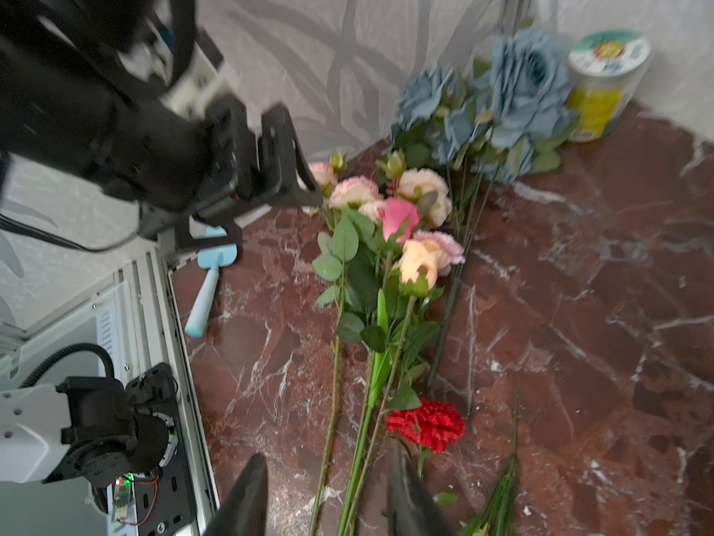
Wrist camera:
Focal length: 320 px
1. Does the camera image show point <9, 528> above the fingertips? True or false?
False.
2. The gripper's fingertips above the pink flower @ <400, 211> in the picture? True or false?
False.
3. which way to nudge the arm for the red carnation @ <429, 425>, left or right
It's right for the red carnation @ <429, 425>.
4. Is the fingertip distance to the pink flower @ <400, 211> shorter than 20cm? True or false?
false
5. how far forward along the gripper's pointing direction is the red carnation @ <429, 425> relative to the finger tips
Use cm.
That'd be 15cm.
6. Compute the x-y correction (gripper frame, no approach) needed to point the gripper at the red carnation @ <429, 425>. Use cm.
You'd move 10cm right and 16cm down.
